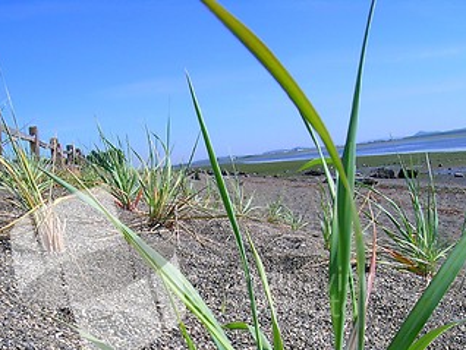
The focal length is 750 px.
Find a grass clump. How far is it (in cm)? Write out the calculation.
Position in the image: (416, 227)
Edges: (409, 167), (421, 276)
Span in pixels = sqrt((421 - 409)^2 + (276 - 167)^2) = 110 px
Real span: about 32.0 cm
Distance = focal length * real span / span in pixels = 750 * 32.0 / 110 = 218.2 cm
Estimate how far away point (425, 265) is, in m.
2.16
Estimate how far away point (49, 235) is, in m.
1.88
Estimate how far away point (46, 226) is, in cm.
188.4
